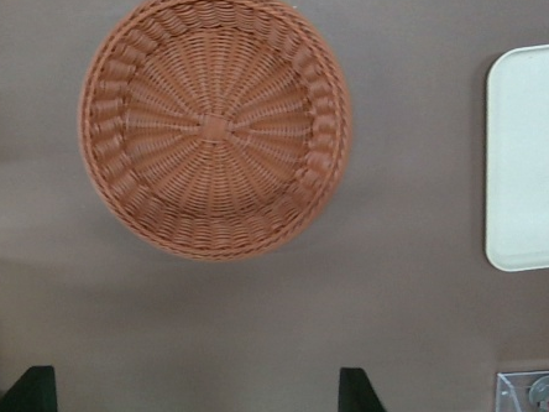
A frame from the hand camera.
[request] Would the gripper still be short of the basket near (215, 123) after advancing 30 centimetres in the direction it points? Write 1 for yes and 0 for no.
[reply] 1
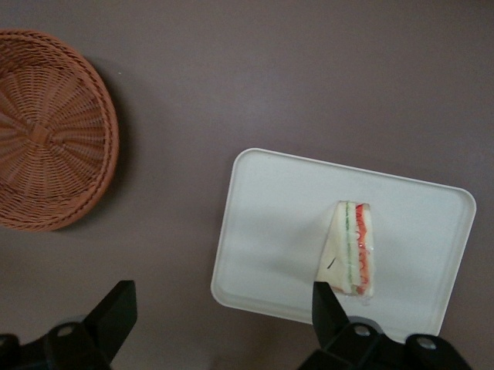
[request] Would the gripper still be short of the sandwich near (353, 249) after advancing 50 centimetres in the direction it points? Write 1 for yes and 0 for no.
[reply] 0
